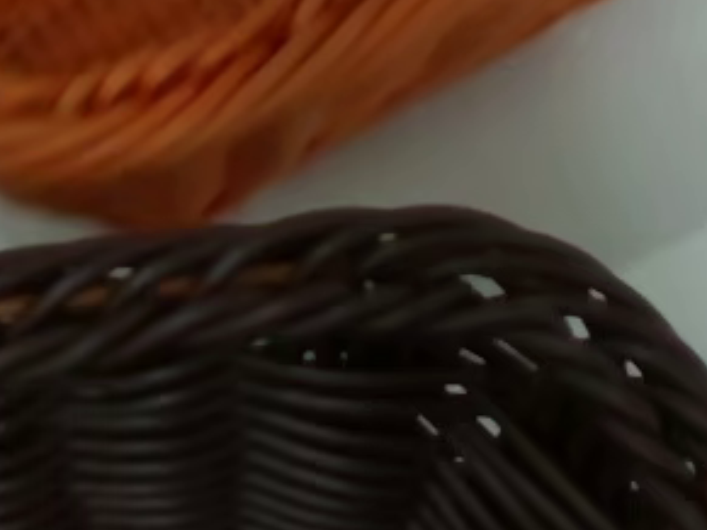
At what distance from the camera does pixel <693, 339> appear (mm)? Number only.
=> 288
Checking: how far is pixel <317, 178> from my camera right now (mm)? Number only.
=> 297
Is it pixel <669, 100> or pixel <108, 203> that's farther from the camera?
=> pixel <669, 100>
What distance is pixel <210, 37> from the camera at (mm)? Number only.
=> 196
Tell me the distance from the viewpoint to pixel <32, 144>. [mm] Number only.
=> 187
For this image, determine the depth of pixel <59, 134>. [mm] Number only.
=> 188
Report the point-to-point distance between pixel <317, 178> and pixel <108, 203>. [mm] Number only.
=> 75
